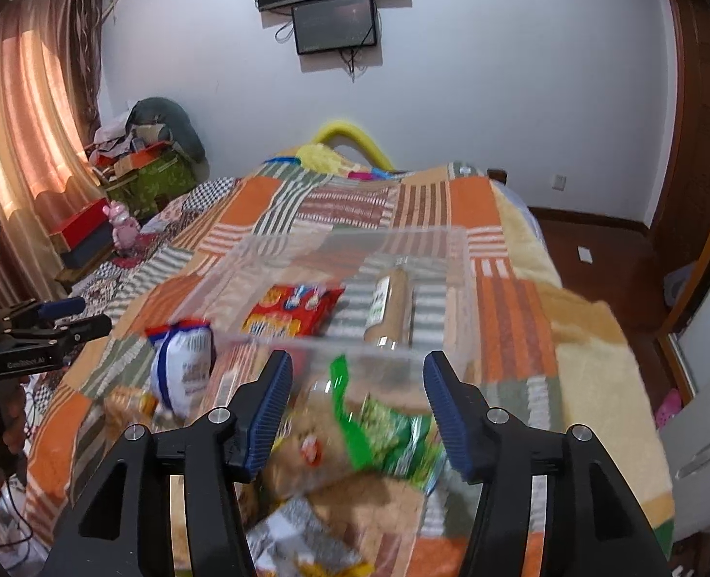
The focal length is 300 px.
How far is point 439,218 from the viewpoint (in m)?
0.575

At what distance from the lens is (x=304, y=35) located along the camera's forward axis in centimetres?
102.7

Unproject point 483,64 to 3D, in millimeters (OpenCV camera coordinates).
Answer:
(625, -1088, 1052)

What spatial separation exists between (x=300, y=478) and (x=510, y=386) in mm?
165

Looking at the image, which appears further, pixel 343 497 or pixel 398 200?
pixel 398 200

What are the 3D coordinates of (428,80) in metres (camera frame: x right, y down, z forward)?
(0.359, -1.010, 1.172)

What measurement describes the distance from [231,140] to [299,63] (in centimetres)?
61.0

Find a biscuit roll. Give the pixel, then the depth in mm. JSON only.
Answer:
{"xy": [393, 306], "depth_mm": 254}

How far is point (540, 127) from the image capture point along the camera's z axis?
1.191 m

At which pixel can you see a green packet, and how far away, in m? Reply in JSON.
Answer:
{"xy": [389, 437], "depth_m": 0.178}

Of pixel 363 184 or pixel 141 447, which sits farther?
pixel 363 184

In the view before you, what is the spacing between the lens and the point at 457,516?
0.140m

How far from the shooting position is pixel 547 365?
0.654ft

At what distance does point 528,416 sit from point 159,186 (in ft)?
5.925

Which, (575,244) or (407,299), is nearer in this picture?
(407,299)

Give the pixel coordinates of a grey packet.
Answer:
(299, 541)

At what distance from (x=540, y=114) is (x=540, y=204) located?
554mm

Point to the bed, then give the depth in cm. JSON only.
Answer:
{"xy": [510, 304], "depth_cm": 26.5}

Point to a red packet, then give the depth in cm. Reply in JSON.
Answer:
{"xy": [292, 311], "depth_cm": 28.8}

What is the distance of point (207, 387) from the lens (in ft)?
0.569

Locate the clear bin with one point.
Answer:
(457, 275)

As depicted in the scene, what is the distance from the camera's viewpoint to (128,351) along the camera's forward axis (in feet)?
1.061

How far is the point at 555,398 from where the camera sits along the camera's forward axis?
17.7 centimetres
